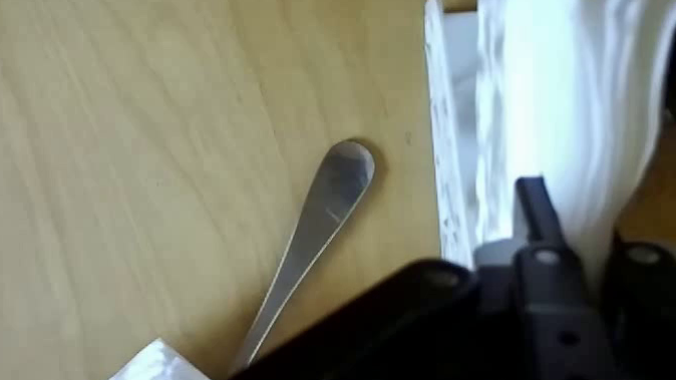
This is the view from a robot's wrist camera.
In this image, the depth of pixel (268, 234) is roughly 35.2 cm.
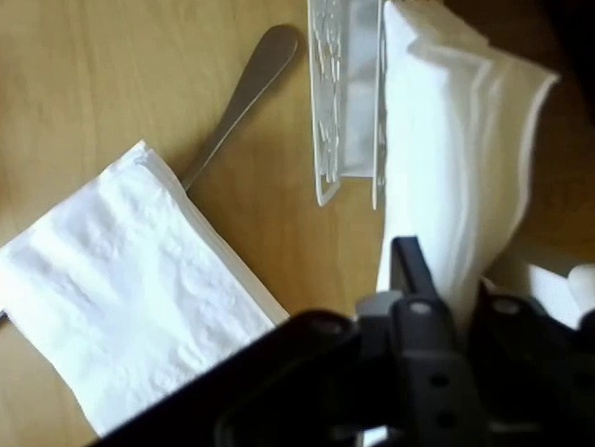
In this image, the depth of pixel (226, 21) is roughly 44.3 cm.
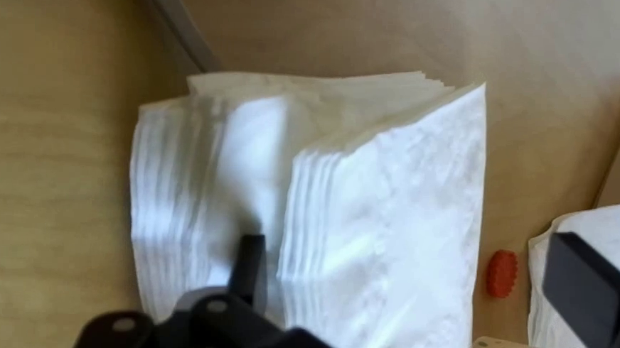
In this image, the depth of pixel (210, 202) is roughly 14.5 cm.
